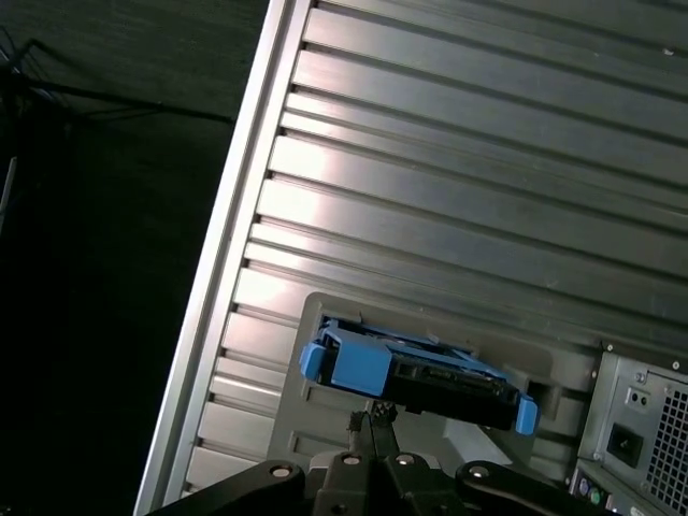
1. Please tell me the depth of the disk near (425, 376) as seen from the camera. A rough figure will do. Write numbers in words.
Twenty-one centimetres.
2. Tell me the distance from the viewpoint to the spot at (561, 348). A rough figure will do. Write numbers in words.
Thirty-six centimetres.
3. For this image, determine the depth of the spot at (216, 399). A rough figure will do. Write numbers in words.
Thirty-six centimetres.
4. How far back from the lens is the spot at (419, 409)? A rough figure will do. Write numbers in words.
Twenty-one centimetres.
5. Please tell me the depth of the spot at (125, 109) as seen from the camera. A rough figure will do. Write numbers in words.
One hundred seventeen centimetres.
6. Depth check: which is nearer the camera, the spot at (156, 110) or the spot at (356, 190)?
The spot at (356, 190).
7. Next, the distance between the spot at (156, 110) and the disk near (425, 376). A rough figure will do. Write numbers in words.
One hundred fourteen centimetres.
